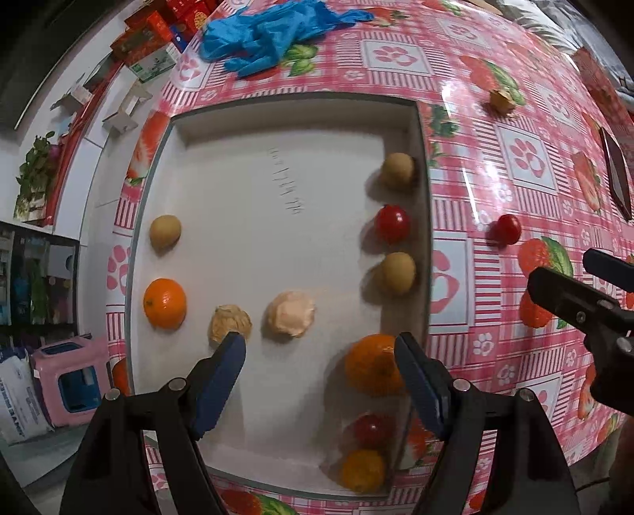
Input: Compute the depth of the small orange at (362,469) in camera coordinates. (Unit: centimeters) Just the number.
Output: 13
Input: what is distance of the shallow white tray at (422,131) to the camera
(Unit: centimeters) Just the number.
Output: 13
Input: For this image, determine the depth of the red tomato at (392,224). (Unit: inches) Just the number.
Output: 6
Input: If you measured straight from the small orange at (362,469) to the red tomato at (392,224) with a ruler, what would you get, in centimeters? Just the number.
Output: 17
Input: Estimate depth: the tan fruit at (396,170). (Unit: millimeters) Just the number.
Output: 146
